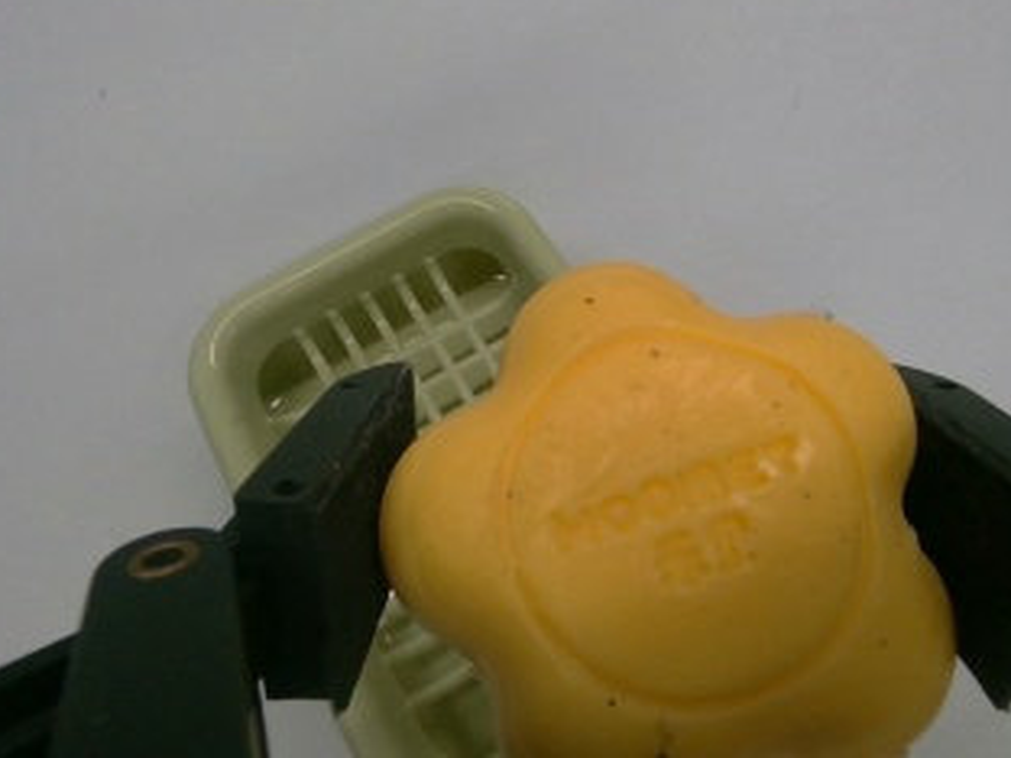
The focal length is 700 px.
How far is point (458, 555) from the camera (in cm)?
6.8
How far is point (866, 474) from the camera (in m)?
0.070
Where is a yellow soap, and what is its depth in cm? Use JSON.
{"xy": [652, 549], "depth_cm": 6.7}
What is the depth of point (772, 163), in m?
0.202
